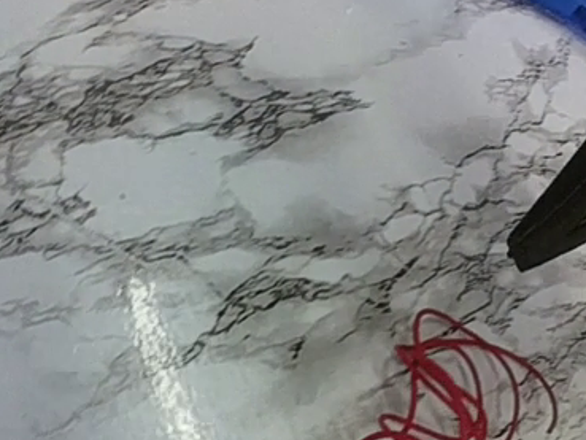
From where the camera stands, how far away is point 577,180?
10.2 cm

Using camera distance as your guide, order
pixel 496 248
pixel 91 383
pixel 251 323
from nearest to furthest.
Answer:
pixel 91 383 → pixel 251 323 → pixel 496 248

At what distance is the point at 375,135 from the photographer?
0.716ft

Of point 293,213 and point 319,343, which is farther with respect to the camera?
point 293,213

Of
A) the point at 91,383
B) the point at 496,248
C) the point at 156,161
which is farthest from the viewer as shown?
the point at 496,248

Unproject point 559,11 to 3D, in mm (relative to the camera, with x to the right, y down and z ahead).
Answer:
(183, -152, 328)

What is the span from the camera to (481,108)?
9.78 inches

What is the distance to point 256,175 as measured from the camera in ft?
0.631

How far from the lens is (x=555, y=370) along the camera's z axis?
0.604 ft

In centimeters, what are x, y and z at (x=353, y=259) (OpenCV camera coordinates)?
(2.1, 1.4, 18.5)

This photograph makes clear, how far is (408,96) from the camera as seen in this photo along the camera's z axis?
237 mm

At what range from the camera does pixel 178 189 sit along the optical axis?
181 millimetres

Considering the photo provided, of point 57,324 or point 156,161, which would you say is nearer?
point 57,324

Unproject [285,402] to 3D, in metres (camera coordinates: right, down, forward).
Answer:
(-0.003, 0.054, 0.153)

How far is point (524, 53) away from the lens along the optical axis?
0.951 ft

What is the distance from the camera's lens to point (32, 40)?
0.200m

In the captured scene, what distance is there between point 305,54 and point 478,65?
0.324 feet

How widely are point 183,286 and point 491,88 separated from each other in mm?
189

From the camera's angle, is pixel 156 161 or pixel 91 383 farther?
pixel 156 161

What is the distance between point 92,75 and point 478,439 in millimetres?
196

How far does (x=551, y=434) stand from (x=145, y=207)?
0.546ft

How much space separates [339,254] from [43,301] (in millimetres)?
99
